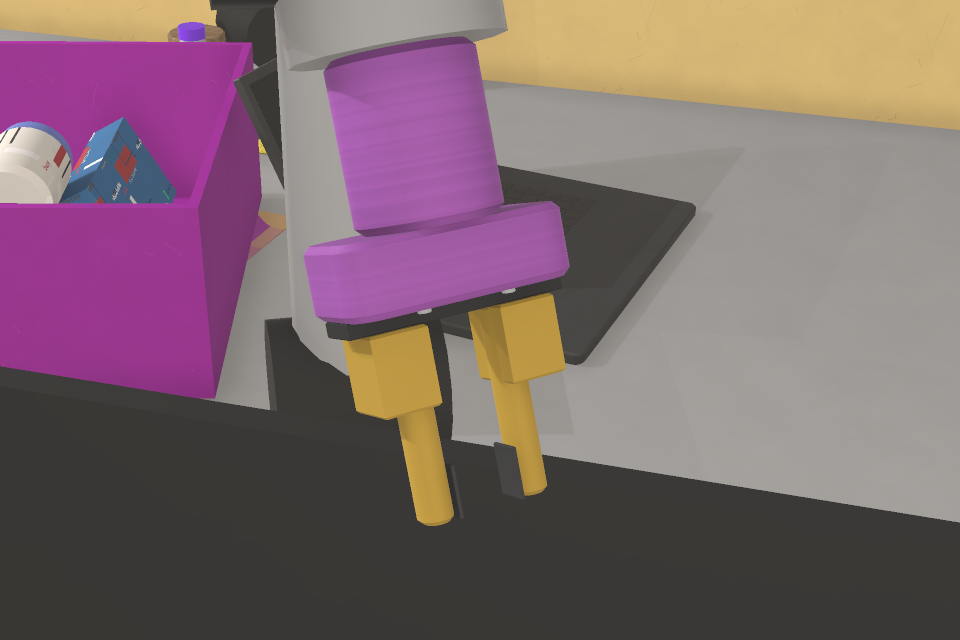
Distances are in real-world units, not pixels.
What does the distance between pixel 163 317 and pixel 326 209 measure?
0.979 feet

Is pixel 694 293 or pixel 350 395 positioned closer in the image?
pixel 350 395

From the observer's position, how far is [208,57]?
1.35m

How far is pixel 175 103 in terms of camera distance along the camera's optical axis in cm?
137.2

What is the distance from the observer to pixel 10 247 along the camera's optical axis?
101.3 cm

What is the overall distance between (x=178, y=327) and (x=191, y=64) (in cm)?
40.2

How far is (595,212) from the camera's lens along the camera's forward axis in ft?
4.57

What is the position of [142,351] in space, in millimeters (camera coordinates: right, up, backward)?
(-268, -25, -1063)

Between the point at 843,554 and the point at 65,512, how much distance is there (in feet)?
1.51

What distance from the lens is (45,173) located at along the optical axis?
114.9 centimetres

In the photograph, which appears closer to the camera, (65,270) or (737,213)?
(65,270)

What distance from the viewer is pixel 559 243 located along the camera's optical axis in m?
0.49

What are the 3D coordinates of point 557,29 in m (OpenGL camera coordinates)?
(0.100, 0.375, -1.724)

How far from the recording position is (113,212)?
100.3 centimetres

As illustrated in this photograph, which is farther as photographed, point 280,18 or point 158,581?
point 158,581

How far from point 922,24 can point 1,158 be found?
3.524 ft

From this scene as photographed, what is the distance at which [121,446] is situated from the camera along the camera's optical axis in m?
0.78
